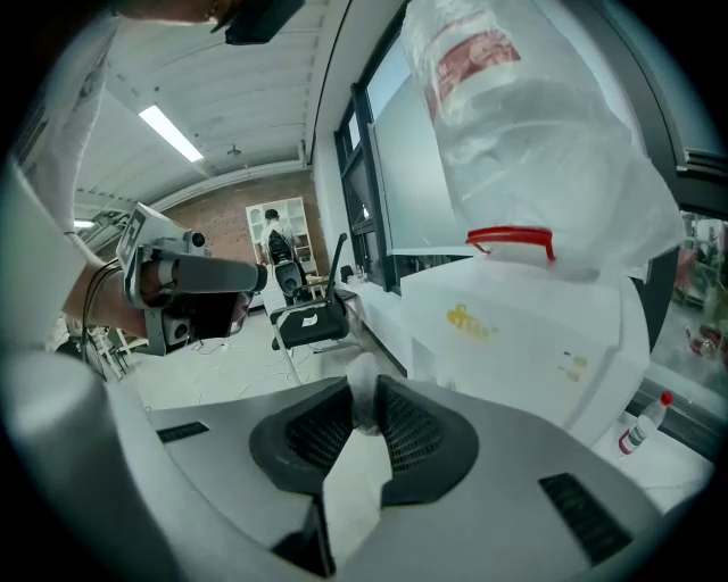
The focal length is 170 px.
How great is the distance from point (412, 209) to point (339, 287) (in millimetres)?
1797

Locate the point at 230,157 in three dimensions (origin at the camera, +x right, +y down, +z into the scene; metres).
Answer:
(-2.297, -2.287, 1.978)

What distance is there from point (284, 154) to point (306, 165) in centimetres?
47.0

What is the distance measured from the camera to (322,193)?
7.952 ft

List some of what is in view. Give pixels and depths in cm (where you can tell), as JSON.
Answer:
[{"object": "black office chair", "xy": [306, 324], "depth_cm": 113.2}, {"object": "small red-capped bottle", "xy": [643, 430]}, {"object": "white water dispenser", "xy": [536, 341]}]

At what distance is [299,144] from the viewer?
91.91 inches

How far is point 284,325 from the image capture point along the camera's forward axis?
3.801 ft

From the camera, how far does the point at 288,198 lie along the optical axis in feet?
9.369

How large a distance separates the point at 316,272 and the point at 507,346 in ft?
9.913

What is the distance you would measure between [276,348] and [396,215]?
136.1cm

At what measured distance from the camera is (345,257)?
8.205ft

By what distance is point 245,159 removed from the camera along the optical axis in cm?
220.4

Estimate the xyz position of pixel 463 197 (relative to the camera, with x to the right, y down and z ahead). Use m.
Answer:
(0.128, -0.128, 0.194)

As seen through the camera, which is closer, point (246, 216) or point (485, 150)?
point (485, 150)

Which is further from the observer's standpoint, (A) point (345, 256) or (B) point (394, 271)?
(A) point (345, 256)

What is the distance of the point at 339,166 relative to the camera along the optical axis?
84.09 inches

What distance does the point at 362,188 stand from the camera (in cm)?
185.1

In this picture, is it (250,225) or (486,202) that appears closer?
(486,202)
